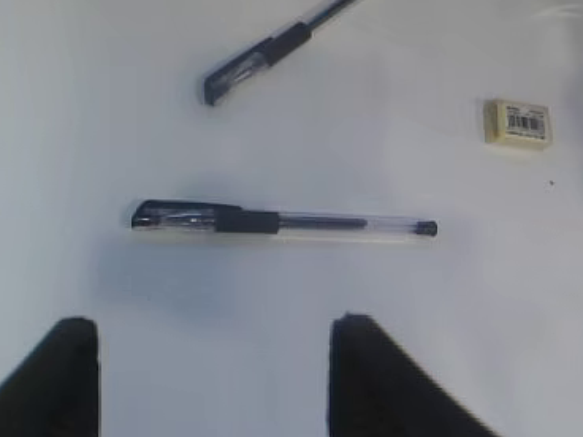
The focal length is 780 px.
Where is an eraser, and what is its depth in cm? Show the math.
Pixel: (517, 121)
Edge pixels: (482, 119), (551, 129)
Size in the image = √((551 - 482)² + (129 - 119)²) = 70 px
Physical size ≈ 3.5 cm
Depth = focal length · physical size / size in the image = 780 · 3.5 / 70 = 39.0 cm
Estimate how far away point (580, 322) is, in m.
0.394
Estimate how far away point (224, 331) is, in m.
0.338
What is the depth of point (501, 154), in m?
0.410
